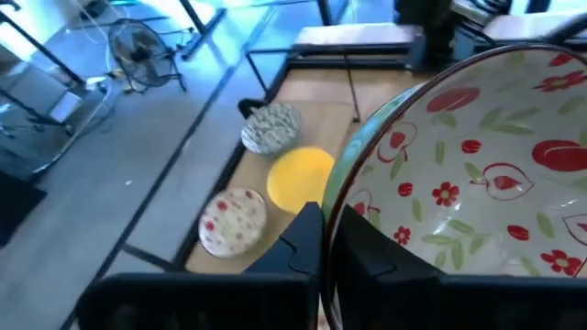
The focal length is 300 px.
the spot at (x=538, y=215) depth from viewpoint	5.3 inches
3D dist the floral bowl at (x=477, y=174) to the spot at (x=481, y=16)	14.5 inches
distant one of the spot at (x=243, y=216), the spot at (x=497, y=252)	The spot at (x=243, y=216)
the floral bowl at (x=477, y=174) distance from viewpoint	5.5 inches
